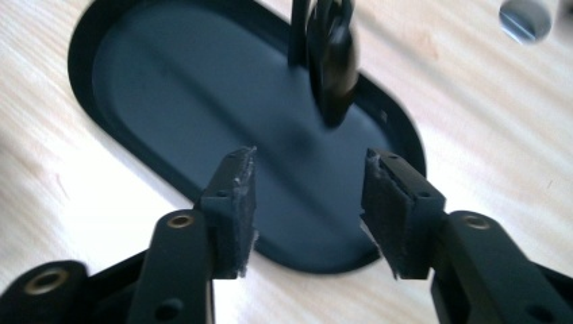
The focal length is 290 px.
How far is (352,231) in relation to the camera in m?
0.229

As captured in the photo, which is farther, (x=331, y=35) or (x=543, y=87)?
(x=543, y=87)

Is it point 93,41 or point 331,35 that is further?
point 93,41

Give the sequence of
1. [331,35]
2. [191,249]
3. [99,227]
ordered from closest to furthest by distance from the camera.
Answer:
[191,249], [331,35], [99,227]

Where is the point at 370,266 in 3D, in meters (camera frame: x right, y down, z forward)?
(0.066, 0.081, 0.227)

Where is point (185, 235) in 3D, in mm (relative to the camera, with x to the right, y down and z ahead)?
(-22, 16, 65)

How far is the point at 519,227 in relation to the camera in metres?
0.237

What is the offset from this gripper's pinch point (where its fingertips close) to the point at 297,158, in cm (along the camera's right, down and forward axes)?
(0.1, -0.9, 12.6)

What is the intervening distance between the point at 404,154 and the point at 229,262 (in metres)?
0.198

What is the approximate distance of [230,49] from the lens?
254 mm

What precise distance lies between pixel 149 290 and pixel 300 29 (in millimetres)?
212

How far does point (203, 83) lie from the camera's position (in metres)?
0.248

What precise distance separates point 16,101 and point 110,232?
0.137m

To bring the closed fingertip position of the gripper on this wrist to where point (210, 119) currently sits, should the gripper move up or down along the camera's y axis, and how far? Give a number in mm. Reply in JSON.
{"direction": "up", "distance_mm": 41}

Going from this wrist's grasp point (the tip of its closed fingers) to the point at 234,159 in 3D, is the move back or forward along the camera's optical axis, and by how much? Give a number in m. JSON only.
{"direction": "back", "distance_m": 0.018}

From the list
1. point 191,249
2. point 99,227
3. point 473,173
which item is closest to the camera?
point 191,249

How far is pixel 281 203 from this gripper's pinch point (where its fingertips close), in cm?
12.2

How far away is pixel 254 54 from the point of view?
0.254 metres

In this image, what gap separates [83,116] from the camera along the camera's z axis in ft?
0.792

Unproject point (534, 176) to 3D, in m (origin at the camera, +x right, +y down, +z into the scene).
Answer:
(0.210, 0.012, 0.247)

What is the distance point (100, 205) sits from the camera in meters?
0.228

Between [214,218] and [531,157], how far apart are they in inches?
11.38

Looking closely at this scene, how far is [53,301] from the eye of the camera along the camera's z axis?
50 mm

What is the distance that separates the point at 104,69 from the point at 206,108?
94 millimetres

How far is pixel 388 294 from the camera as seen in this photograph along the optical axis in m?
0.223

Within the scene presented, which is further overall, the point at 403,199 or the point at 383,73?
the point at 383,73

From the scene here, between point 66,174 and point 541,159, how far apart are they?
0.393 meters
